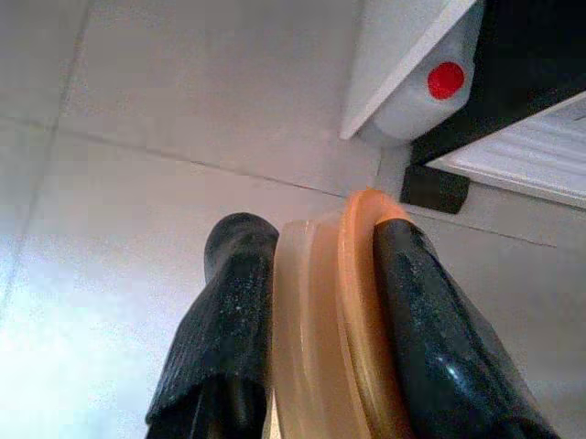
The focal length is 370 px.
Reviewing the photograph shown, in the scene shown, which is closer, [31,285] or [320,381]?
[320,381]

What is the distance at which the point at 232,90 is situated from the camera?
65.5cm

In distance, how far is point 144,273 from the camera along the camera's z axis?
62.0 centimetres

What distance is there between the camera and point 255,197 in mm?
650

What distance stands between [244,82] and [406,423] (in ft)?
2.184

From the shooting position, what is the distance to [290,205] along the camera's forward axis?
659 millimetres

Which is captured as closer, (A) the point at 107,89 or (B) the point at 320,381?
(B) the point at 320,381

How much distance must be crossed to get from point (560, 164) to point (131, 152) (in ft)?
2.449

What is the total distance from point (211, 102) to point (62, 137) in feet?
0.830

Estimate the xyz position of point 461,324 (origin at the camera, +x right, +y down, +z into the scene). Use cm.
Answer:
(2.7, 1.7, 6.0)

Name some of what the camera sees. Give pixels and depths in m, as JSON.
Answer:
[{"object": "round orange container", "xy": [339, 320], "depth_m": 0.072}]

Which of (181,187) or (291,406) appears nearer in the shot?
(291,406)

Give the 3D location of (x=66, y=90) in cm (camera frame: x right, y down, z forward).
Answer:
(-38.8, -21.7, 62.3)

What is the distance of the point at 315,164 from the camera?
66.7 cm

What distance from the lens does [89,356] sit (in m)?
0.607

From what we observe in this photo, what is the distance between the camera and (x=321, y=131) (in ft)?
2.199

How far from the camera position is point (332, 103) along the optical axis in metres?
0.673
